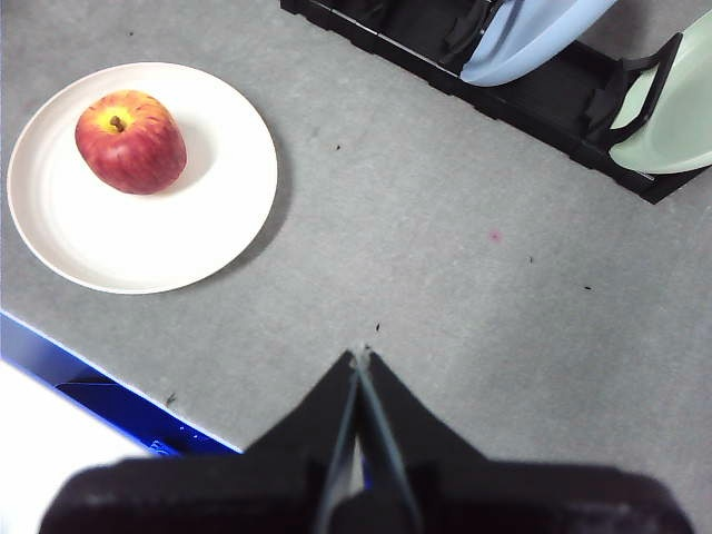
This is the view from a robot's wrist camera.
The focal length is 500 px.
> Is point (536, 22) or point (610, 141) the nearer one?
point (536, 22)
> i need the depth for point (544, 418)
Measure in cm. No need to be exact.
39
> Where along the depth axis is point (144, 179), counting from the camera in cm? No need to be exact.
37
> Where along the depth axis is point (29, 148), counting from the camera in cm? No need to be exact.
41
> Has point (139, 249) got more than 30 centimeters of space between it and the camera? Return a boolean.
true
